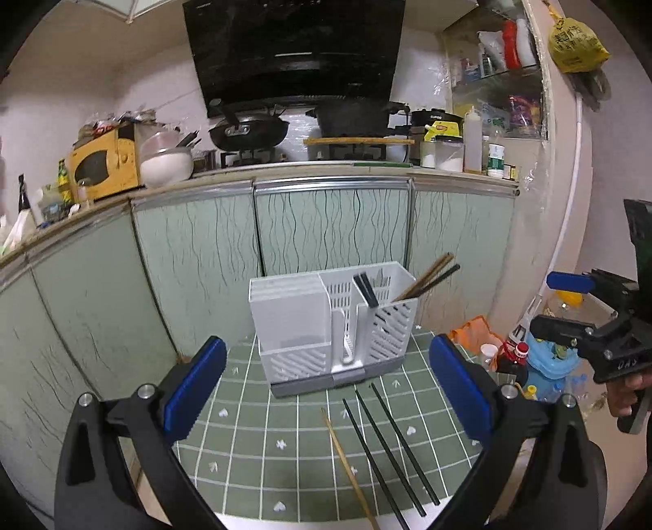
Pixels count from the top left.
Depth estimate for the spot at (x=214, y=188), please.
Roughly 640 mm from the viewpoint.
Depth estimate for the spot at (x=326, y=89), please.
Roughly 939 mm from the viewpoint.
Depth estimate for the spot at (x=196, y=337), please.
Roughly 866 mm from the viewpoint.
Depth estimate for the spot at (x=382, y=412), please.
Roughly 341 mm from the viewpoint.
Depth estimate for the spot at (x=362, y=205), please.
Roughly 690 mm from the viewpoint.
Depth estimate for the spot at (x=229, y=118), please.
Roughly 640 mm from the viewpoint.
